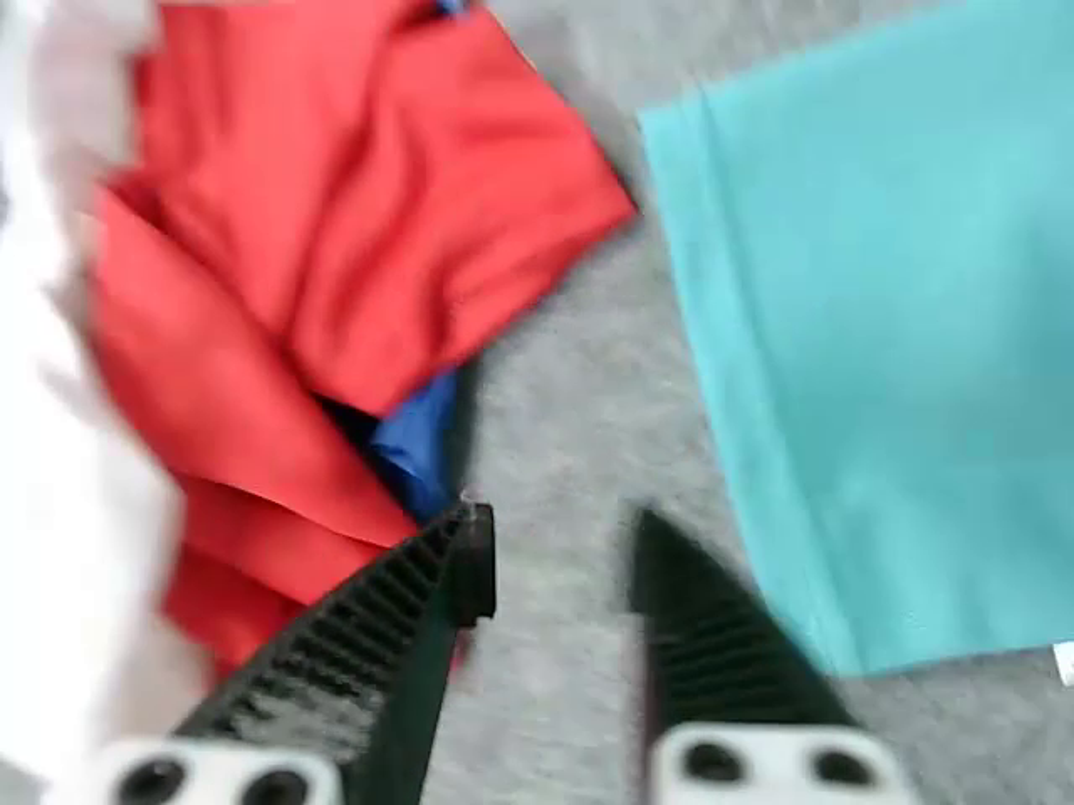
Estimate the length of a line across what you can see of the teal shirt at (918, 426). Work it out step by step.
Actual size ≈ 16.0 cm
Edges: (852, 36), (958, 656)
Size in pixels = √((958 − 852)² + (656 − 36)²) = 629 px
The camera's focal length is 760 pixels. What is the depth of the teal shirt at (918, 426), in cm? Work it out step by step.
Depth = focal length × actual size / size in pixels = 760 × 16.0 / 629 = 19.3 cm
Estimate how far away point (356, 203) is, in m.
0.22
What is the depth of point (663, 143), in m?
0.22
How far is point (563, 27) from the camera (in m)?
0.23
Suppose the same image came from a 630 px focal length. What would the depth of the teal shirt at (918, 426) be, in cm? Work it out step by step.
Depth = focal length × actual size / size in pixels = 630 × 16.0 / 629 = 16.0 cm
